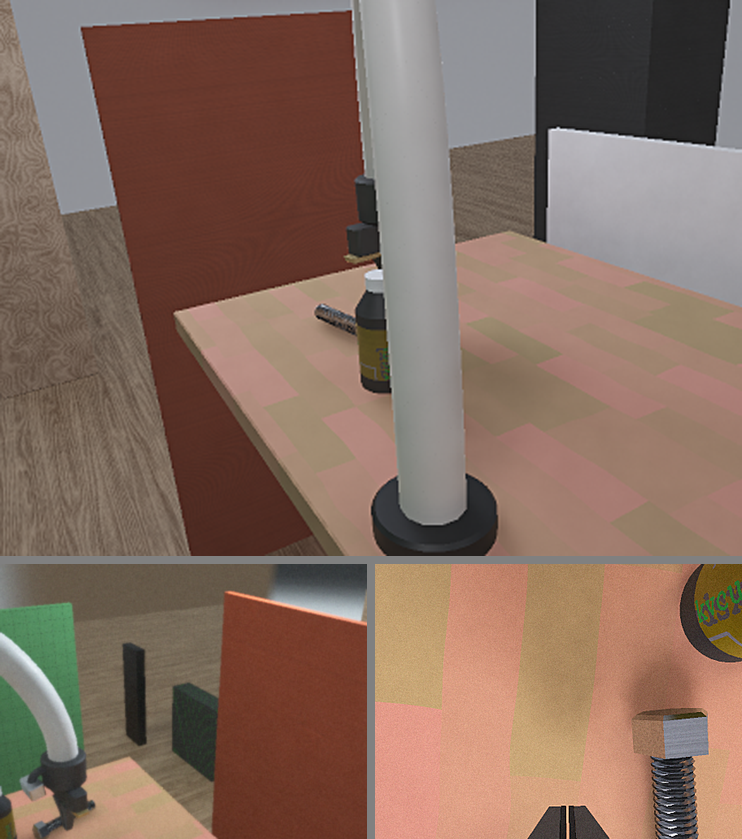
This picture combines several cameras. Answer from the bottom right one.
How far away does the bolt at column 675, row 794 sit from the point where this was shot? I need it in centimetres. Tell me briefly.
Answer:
I'd estimate 11.1 centimeters.
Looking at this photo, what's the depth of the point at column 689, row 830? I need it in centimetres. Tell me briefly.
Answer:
I'd say 11.2 centimeters.
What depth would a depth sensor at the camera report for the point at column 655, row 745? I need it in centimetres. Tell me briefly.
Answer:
The depth is 10.7 centimeters.
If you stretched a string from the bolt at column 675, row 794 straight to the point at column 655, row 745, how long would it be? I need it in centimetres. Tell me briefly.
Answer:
2.6 centimeters or so.
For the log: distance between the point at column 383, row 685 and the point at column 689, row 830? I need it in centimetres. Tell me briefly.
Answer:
About 16.9 centimeters.
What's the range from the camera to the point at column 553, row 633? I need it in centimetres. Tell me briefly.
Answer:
13.4 centimeters from the camera.
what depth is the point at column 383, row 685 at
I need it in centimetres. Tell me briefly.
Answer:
Estimated at 13.7 centimeters.
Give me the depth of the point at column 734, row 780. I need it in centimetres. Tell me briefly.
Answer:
I'd estimate 13.4 centimeters.
